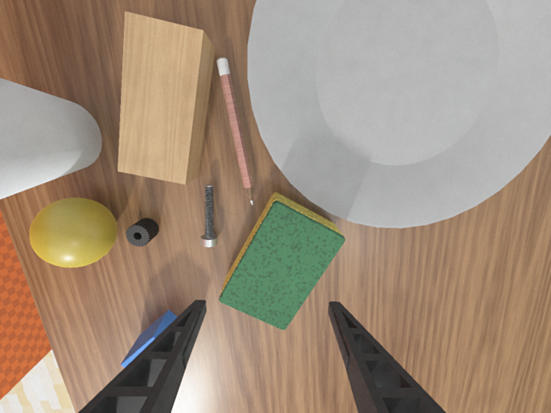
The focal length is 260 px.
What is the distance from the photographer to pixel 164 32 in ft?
0.545

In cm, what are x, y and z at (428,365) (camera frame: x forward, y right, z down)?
(29.3, 17.5, 18.2)

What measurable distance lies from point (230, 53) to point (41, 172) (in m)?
0.155

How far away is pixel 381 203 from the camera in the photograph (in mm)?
226

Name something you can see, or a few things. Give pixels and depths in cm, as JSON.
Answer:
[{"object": "gear", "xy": [145, 229], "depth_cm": 22.0}, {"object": "cup", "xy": [42, 138], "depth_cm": 15.2}, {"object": "ball", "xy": [73, 232], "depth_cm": 18.7}, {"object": "plate", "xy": [400, 101], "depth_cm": 21.2}, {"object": "pencil", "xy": [236, 125], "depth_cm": 21.1}, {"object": "sponge", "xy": [281, 262], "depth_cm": 21.4}]

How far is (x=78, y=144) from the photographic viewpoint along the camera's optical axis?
187 millimetres

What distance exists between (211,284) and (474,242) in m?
0.265

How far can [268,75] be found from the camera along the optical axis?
19.5cm

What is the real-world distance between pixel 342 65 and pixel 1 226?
28.39 inches

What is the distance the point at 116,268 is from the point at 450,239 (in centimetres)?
32.8

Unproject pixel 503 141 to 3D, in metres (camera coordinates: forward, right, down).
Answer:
(0.215, 0.191, -0.055)

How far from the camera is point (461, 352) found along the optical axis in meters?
0.289

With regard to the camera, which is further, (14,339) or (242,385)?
(14,339)

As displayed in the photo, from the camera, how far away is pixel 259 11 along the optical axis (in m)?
0.181

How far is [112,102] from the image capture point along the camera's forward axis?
211 millimetres

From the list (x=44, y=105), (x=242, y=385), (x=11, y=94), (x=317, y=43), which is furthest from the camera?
(x=242, y=385)

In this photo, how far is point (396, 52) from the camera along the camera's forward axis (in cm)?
20.2

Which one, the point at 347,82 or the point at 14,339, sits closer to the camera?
the point at 347,82
